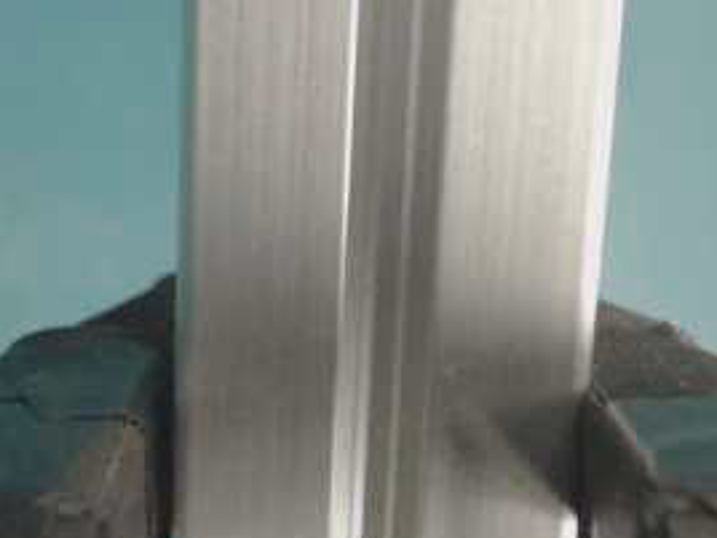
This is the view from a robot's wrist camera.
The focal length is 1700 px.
The rail at pixel column 410, row 186 and the spot at column 576, row 274 sit about 1.3cm from each other.
In this image, the depth of the rail at pixel column 410, row 186 is roughly 11.7cm.
The camera sees the spot at column 212, row 175 at a depth of 11.6cm.
Relative to the camera, the spot at column 576, row 274 sits at a depth of 11.8cm.
Measured from the camera, the spot at column 520, row 477 is 12.0cm away.
Comparing the spot at column 268, row 202 and the spot at column 65, row 12, the smaller distance from the camera belongs to the spot at column 268, row 202.
The direct distance between the spot at column 65, row 12 and the spot at column 520, row 477 works out to 39.7cm.
